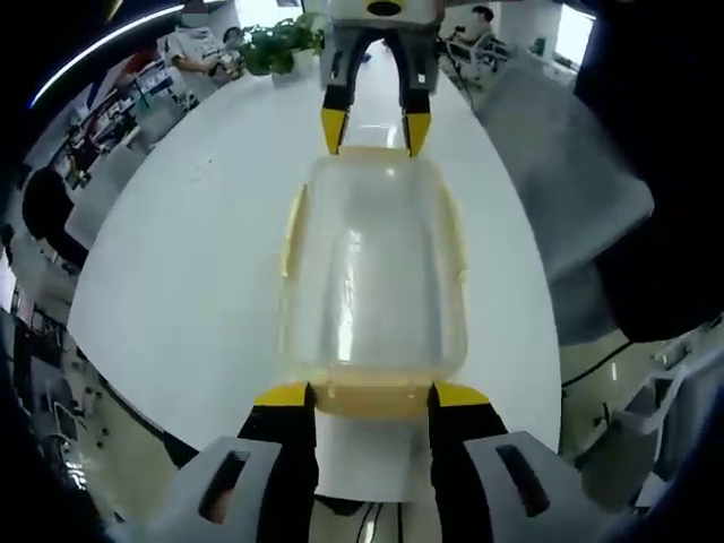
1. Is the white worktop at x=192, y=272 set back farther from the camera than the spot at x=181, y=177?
no
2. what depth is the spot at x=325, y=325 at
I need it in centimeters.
21.0
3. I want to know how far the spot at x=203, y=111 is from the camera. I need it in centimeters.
68.5
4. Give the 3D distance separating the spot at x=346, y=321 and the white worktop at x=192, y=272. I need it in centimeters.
24.6
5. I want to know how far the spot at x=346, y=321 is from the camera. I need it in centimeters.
20.9
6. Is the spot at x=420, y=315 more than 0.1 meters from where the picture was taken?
yes
